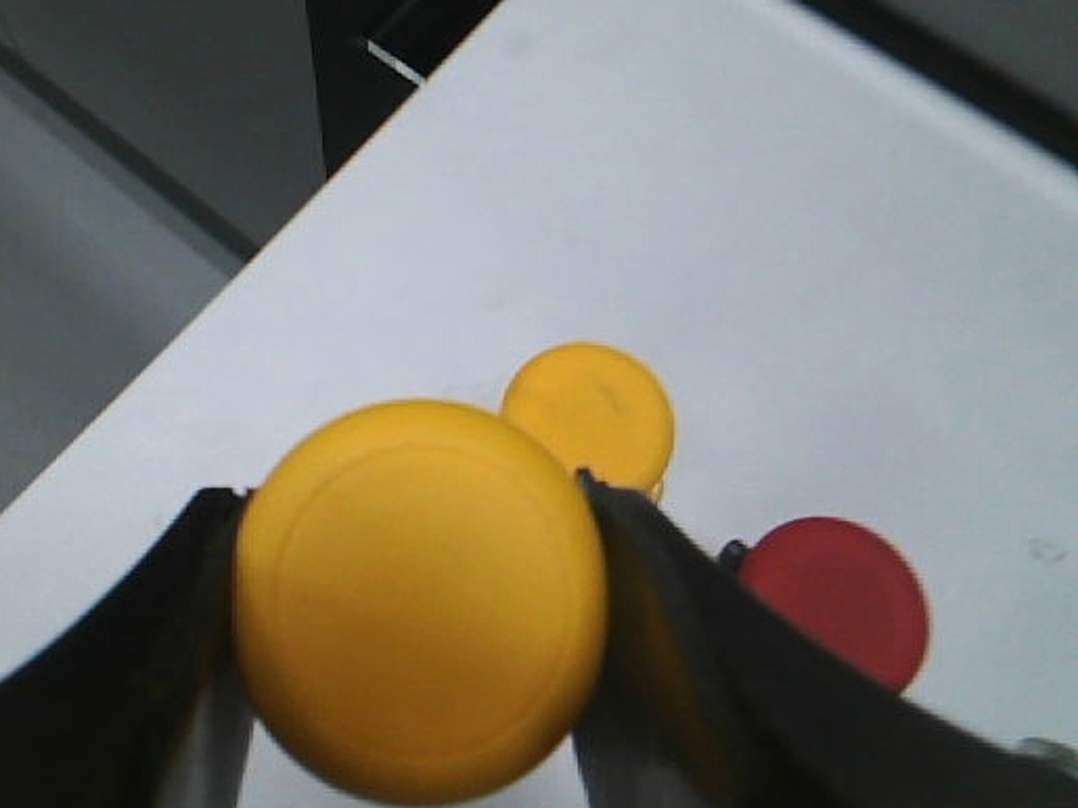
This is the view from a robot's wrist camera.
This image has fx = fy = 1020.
Compared to 3 inches, is the yellow button at pixel [423, 629] wider?
Answer: No.
Estimate how far from the lens the yellow button at pixel [423, 629] is. Roughly is fine.
Answer: 4 inches.
